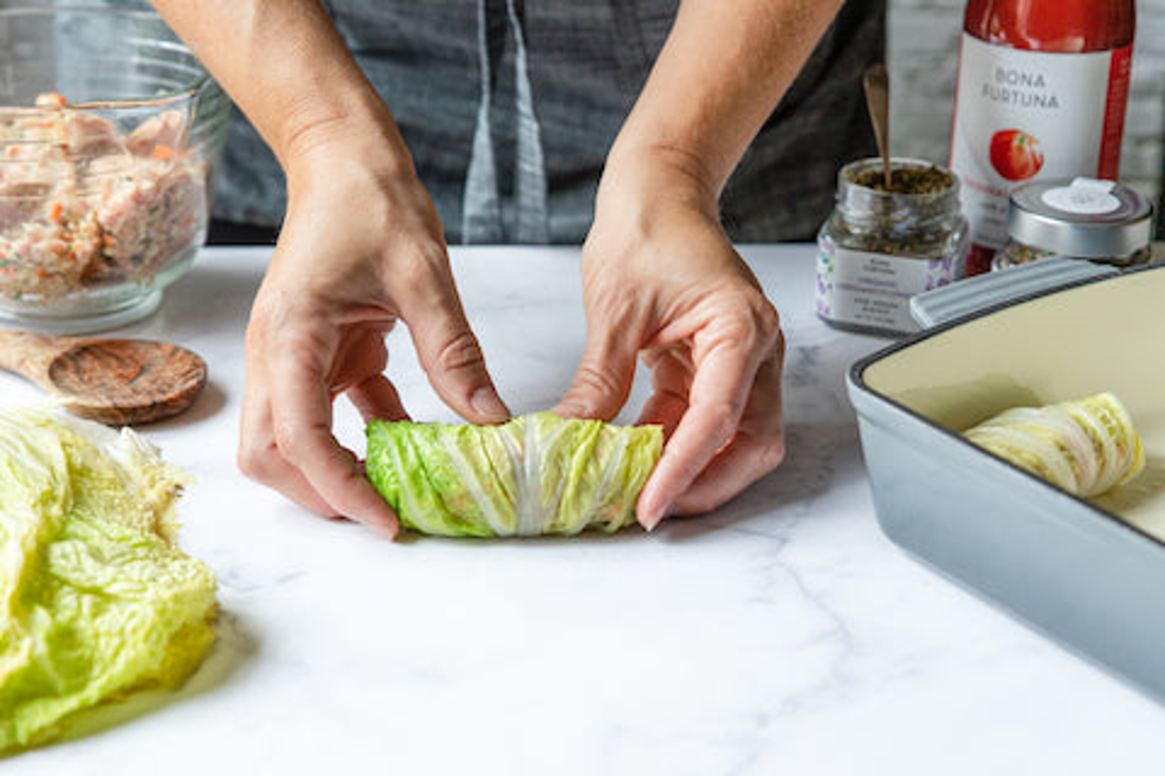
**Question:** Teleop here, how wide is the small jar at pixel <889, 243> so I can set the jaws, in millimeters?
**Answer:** 61mm

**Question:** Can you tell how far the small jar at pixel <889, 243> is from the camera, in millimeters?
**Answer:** 893mm

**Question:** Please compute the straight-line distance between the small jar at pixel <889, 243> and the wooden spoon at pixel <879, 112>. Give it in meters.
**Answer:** 0.061m

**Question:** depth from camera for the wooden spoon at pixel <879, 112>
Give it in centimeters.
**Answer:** 90.9cm

